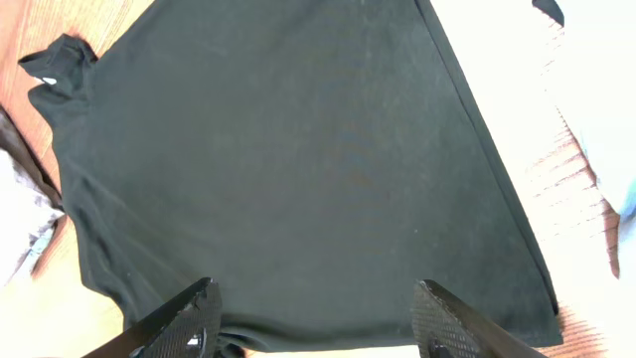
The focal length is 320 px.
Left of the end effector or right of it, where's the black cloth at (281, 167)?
left
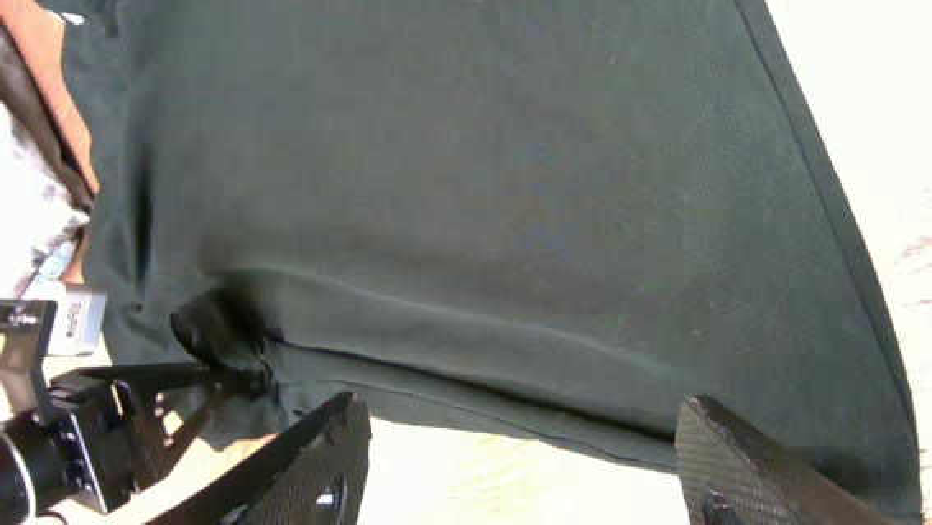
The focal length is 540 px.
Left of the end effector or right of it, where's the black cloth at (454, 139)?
left
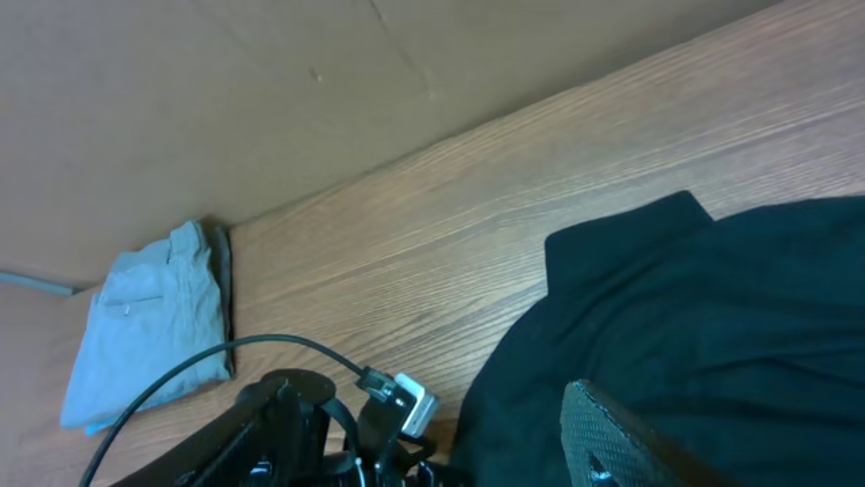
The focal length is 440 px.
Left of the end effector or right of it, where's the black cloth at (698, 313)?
right
